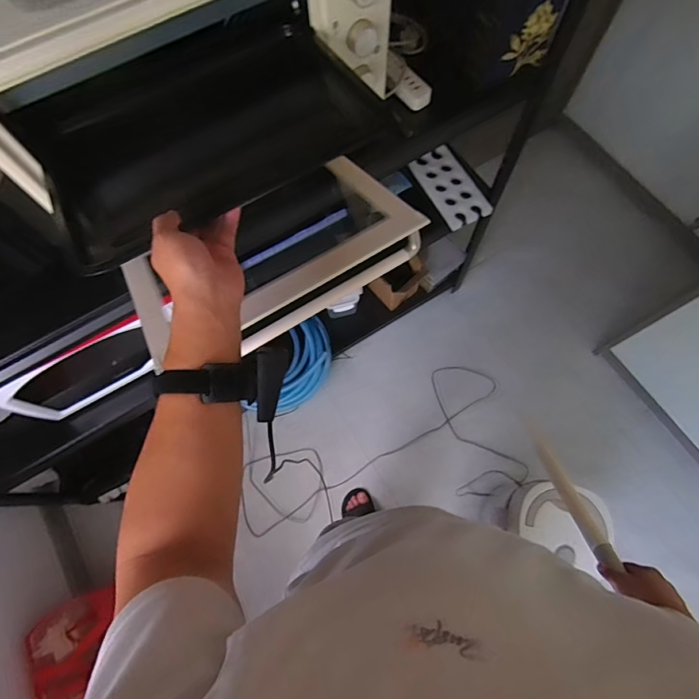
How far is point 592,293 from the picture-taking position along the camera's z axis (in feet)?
5.439

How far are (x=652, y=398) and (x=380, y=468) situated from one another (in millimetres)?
954

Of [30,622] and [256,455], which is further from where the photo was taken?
[256,455]

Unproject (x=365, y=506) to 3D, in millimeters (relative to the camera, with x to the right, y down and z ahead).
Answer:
(51, 508, 1383)

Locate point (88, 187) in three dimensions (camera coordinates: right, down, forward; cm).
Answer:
(-35.3, -21.9, 57.8)

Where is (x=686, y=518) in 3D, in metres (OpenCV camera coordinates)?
(1.106, 0.554, 1.401)

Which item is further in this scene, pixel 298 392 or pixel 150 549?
pixel 298 392

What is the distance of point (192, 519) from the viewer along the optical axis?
0.342m

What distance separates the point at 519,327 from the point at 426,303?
0.357 metres

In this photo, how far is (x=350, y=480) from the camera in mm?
1443

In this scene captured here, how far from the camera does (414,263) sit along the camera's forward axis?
1401 millimetres

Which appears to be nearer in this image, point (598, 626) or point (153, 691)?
point (153, 691)

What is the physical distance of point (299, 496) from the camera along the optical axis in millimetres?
1437

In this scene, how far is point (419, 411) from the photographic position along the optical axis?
154.7cm

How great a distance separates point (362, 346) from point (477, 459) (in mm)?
549

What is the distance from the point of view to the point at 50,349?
75.3 cm

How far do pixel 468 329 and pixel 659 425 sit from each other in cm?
71.6

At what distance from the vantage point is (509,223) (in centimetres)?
158.6

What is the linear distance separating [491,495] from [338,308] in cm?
79.2

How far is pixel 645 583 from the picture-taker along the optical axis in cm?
62.6

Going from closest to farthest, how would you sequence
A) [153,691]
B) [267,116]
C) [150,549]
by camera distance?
[153,691] < [150,549] < [267,116]

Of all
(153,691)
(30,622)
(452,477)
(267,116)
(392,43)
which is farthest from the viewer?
(452,477)

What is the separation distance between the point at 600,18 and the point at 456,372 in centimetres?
123.3
